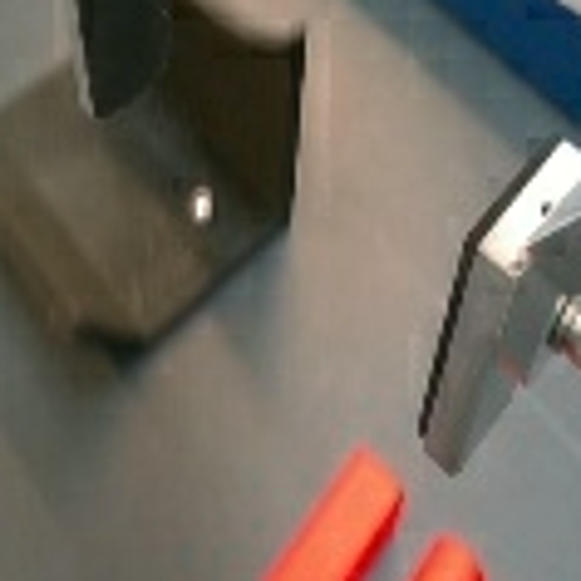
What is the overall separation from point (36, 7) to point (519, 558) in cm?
29.6

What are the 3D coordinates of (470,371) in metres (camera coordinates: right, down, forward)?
(0.028, 0.010, 0.122)

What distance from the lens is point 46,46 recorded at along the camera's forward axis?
0.37m

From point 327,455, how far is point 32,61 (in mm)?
207

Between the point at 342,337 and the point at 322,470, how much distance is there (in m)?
0.04

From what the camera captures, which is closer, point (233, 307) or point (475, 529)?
point (475, 529)

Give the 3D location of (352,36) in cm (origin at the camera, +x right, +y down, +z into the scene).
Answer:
(2.9, -9.3, 38.9)

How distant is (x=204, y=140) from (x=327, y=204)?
0.188 ft

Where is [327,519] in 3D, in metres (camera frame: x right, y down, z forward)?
(0.012, 0.055, 0.244)

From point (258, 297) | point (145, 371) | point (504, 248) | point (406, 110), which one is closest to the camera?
point (504, 248)

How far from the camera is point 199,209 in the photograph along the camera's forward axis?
313 millimetres

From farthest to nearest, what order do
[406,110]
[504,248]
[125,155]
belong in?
[406,110] → [125,155] → [504,248]

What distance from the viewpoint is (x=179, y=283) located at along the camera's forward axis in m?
0.30

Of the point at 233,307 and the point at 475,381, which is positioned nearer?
the point at 475,381

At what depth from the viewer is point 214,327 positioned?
30.1cm

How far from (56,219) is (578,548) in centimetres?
21.9

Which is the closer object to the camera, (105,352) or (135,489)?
(135,489)

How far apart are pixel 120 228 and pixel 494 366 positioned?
0.22 m

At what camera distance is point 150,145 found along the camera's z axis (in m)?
0.34

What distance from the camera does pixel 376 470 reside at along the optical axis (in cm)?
25.3

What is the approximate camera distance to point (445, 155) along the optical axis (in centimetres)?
35.4

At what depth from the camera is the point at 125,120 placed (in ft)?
1.12

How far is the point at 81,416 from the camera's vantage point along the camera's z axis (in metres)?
0.28
